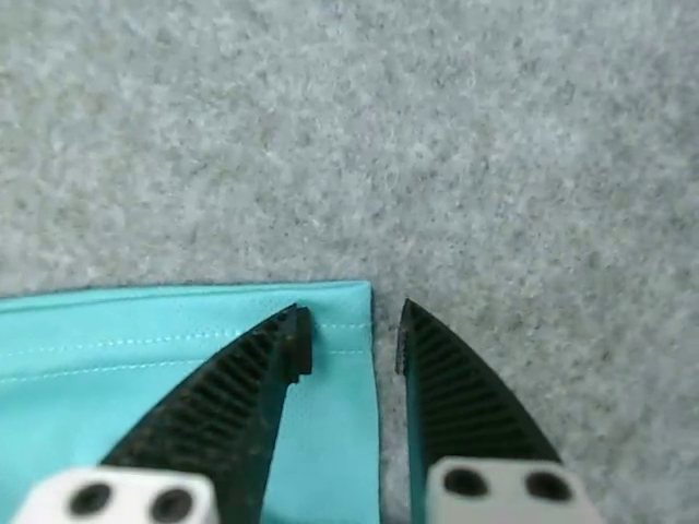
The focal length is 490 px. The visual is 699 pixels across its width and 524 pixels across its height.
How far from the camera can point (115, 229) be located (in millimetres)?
144

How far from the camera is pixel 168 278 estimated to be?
0.145 metres

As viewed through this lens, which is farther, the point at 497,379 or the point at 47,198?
the point at 47,198

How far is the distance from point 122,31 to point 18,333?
90 mm

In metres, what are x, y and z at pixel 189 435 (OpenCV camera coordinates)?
(-0.027, 0.032, 0.089)

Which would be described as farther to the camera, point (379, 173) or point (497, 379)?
point (379, 173)

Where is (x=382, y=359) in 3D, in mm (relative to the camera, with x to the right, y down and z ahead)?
(11, 30, 141)

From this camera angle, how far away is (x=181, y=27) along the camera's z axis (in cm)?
13.5

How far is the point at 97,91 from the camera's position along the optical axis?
5.43 inches

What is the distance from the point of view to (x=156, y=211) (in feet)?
0.469

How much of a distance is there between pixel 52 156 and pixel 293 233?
0.071 meters

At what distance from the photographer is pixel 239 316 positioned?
140 mm

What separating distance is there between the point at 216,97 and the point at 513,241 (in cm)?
9.0

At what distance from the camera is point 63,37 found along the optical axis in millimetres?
135

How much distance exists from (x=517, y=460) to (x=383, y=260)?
0.068 meters

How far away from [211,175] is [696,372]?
140mm

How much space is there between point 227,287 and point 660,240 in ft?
0.378

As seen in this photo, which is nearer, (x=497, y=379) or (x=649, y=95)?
(x=497, y=379)

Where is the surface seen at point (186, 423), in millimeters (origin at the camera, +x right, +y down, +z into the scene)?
(-29, 31, 91)

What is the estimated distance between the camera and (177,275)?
0.474 feet

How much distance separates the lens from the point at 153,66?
0.448ft
